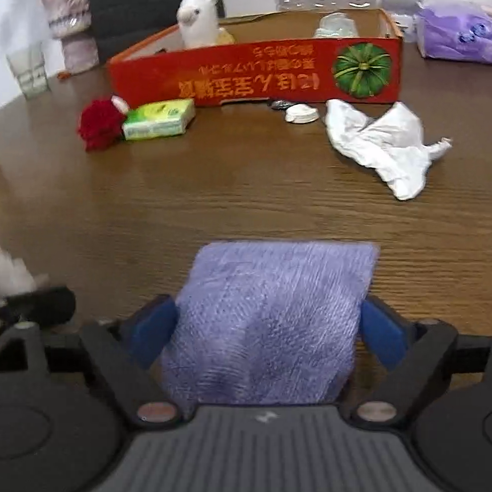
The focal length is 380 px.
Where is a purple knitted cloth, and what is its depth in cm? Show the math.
Position in the image: (269, 315)
Opposite edges: (177, 325), (358, 326)
Span in the image = √((358 − 177)² + (326 − 325)²) = 181 px
True span ≈ 6.4 cm
Distance = focal length × true span / span in the image = 380 × 6.4 / 181 = 13.4 cm
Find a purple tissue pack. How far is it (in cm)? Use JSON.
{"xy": [450, 28], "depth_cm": 44.2}
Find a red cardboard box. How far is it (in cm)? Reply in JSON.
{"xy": [274, 58], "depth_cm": 34.4}
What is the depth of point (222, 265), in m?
0.145
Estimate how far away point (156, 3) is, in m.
0.582
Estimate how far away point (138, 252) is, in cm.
22.3
